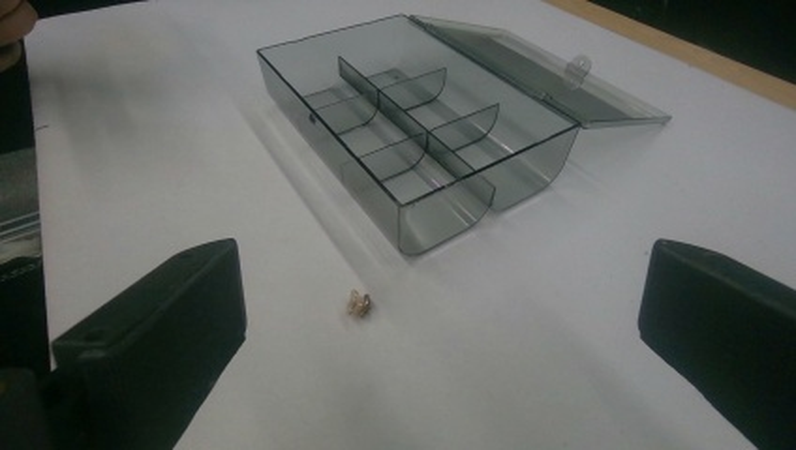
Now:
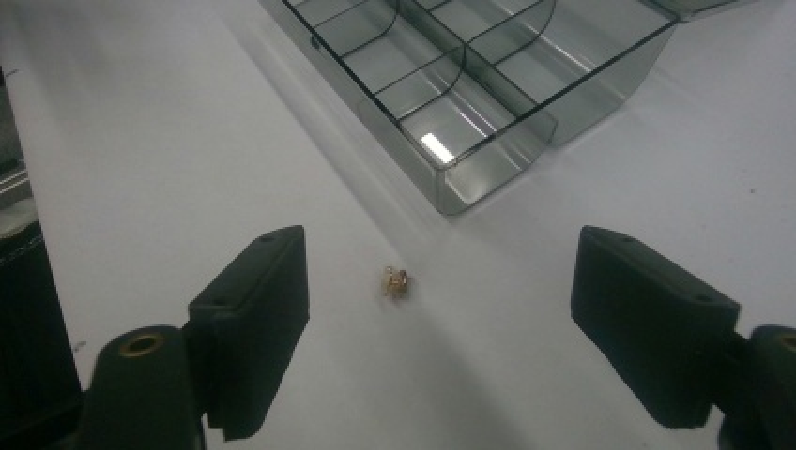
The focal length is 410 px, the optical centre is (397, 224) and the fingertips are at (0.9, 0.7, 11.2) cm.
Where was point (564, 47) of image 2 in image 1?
[504, 144]
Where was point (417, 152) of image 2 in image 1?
[384, 192]
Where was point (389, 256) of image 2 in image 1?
[355, 285]
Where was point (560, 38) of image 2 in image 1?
[502, 137]
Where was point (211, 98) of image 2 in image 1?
[216, 159]
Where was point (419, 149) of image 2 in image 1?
[385, 190]
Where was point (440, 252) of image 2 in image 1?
[398, 285]
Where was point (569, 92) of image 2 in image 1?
[498, 165]
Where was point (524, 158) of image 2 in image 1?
[470, 216]
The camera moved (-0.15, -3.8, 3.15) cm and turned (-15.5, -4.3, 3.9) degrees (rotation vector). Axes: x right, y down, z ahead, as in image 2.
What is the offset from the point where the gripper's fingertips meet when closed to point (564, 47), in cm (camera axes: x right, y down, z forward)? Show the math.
Same point in image 1: (504, 144)
Lens distortion: small
Corrected for the turn = (504, 144) rotated by (15.5, 4.3, -3.9) degrees = (540, 6)
Disparity in y = 6 − 47 = -41 px
Pixels from centre = 6 − 224 = -218 px
Depth = (focal length × move down − pixels from centre × move ahead) / disparity = (410 × (-3.8) − (-218) × 3.15) / (-41) = (-1558 − (-686.7)) / (-41) = -871.3 / (-41) = 21.3 cm
Right of the camera = (x − centre x) × depth / focal length = (564 − 397) × 21.3 / 410 = 8.7 cm
Down from the camera = (y − centre y) × depth / focal length = (47 − 224) × 21.3 / 410 = -9.2 cm
From the fingertips = (right, down, depth) − fingertips = (8.7, -9.2, 21.3) − (0.9, 0.7, 11.2) = (7.8, -9.9, 10.1) cm
Between the fingers? no
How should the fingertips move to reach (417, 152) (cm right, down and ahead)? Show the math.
Same point in image 1: (384, 192)
Lens distortion: small
Corrected for the turn = (384, 192) rotated by (15.5, 4.3, -3.9) degrees = (409, 75)
Disparity in y = 75 − 152 = -77 px
Pixels from centre = 75 − 224 = -149 px
Depth = (focal length × move down − pixels from centre × move ahead) / disparity = (410 × (-3.8) − (-149) × 3.15) / (-77) = (-1558 − (-469.35)) / (-77) = -1088.65 / (-77) = 14.1 cm
Right of the camera = (x − centre x) × depth / focal length = (417 − 397) × 14.1 / 410 = 0.7 cm
Down from the camera = (y − centre y) × depth / focal length = (152 − 224) × 14.1 / 410 = -2.5 cm
From the fingertips = (right, down, depth) − fingertips = (0.7, -2.5, 14.1) − (0.9, 0.7, 11.2) = (-0.2, -3.2, 2.9) cm
Between the fingers? no
